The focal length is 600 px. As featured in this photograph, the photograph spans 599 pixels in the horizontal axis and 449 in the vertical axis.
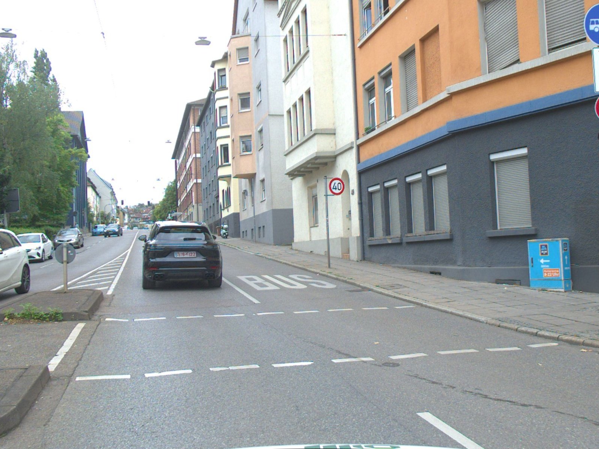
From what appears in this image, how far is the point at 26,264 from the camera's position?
14622 millimetres

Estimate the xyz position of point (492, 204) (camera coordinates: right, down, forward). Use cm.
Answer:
(464, -46, 1440)

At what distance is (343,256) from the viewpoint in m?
24.1

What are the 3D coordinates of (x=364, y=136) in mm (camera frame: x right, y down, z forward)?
(2364, -3084, 21966)

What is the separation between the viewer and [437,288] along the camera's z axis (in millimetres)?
13975

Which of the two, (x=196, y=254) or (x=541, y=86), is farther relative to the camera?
(x=196, y=254)

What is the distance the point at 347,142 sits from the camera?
23.3m

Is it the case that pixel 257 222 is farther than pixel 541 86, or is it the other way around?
pixel 257 222

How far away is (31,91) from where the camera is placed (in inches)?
2082

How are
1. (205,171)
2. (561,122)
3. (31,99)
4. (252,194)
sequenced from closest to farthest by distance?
(561,122) → (252,194) → (31,99) → (205,171)

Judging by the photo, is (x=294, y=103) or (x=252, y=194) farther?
(x=252, y=194)

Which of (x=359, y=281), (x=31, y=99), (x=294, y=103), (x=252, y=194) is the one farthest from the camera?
(x=31, y=99)

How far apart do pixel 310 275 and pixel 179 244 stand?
618 centimetres

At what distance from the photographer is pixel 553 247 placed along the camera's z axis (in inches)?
497

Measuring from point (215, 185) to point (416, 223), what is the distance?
48774 millimetres

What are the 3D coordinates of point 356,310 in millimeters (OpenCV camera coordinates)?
(1093, 1559, 11428)

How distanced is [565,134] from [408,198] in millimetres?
6276

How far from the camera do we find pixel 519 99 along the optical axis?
44.9 ft

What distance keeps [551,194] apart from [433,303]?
3741 mm

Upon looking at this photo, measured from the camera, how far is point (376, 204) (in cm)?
2151

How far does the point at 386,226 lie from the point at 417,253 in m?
2.40

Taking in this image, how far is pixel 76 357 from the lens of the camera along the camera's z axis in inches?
291

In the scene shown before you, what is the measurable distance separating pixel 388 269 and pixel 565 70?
25.8 feet
